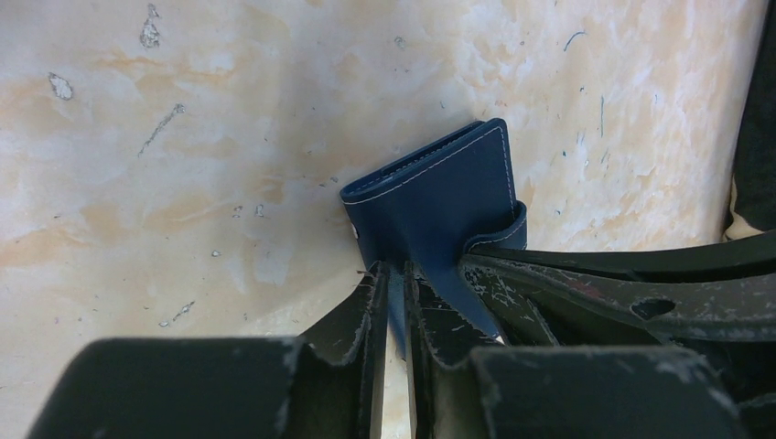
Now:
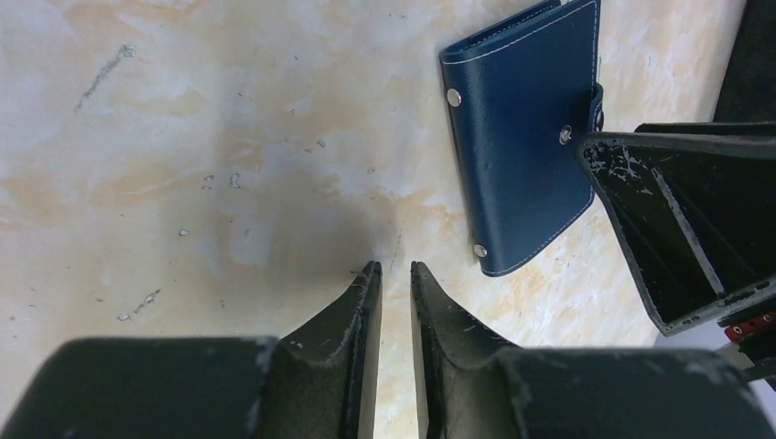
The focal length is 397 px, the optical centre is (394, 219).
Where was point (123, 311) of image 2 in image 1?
[164, 318]
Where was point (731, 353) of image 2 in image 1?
moved
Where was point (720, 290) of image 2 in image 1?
moved
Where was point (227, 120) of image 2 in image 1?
[255, 160]
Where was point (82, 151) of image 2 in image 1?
[141, 186]
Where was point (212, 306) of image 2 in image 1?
[237, 318]
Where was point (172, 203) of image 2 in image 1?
[207, 229]
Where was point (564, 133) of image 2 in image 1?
moved
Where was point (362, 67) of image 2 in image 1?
[371, 114]
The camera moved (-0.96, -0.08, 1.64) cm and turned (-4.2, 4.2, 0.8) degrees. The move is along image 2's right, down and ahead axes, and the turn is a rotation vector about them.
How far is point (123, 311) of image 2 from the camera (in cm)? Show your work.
Same point in image 1: (164, 318)
Lens distortion: small
Corrected for the turn = (164, 318) rotated by (4.2, -4.2, -0.8) degrees = (129, 295)
Shift in y = 295 - 311 = -16 px
Pixels from centre = 295 - 219 = 76 px
Depth = (focal length · move down - pixels from centre · move ahead) / shift = (397 · (-0.08) - 76 · 1.64) / (-16) = (-31.76 - 124.64) / (-16) = -156.4 / (-16) = 9.8 cm
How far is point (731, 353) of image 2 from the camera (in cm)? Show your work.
Same point in image 1: it moved, so can't triangulate
Depth ≈ 11.4 cm
